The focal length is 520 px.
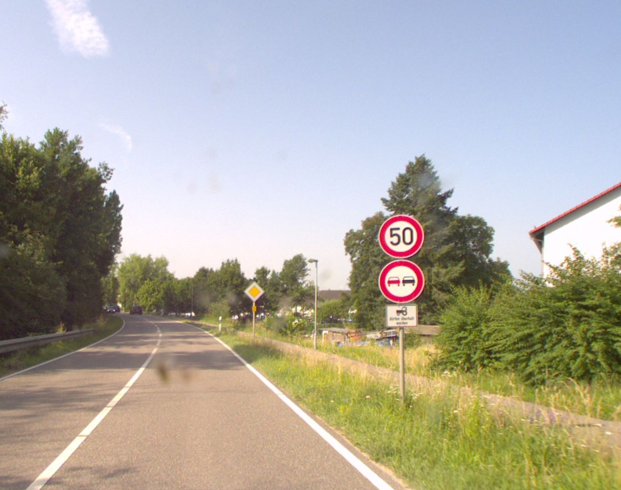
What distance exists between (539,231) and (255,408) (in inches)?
1349

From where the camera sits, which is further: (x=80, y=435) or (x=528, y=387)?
(x=528, y=387)

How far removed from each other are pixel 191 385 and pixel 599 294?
8947 mm

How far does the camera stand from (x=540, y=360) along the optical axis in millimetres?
12688

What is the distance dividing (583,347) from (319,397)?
622cm

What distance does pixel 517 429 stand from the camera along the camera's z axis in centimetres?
541

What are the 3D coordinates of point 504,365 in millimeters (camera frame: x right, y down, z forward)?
(4135, 2757, 13130)

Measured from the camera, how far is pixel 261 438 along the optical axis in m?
6.29

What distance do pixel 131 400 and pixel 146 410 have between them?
116 cm

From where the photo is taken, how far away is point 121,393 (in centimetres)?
925

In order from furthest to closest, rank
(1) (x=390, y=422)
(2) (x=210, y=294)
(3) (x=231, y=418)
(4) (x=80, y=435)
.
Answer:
(2) (x=210, y=294) → (3) (x=231, y=418) → (1) (x=390, y=422) → (4) (x=80, y=435)

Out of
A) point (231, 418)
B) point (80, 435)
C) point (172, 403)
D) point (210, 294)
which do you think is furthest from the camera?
point (210, 294)

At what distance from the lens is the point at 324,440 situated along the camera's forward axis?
6.48 meters

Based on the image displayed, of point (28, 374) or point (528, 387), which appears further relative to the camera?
point (528, 387)

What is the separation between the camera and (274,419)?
7505 mm

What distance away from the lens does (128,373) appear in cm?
1227

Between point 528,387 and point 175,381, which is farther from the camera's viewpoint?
point 528,387

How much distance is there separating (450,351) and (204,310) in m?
59.7

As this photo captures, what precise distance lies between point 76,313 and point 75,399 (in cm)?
3135

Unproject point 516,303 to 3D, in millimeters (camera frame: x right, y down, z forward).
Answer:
(4440, 1409, 13559)

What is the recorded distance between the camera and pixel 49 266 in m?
32.7

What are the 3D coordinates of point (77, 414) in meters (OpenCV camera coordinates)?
(-3.55, 2.53, 7.20)

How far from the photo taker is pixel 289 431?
6.73m
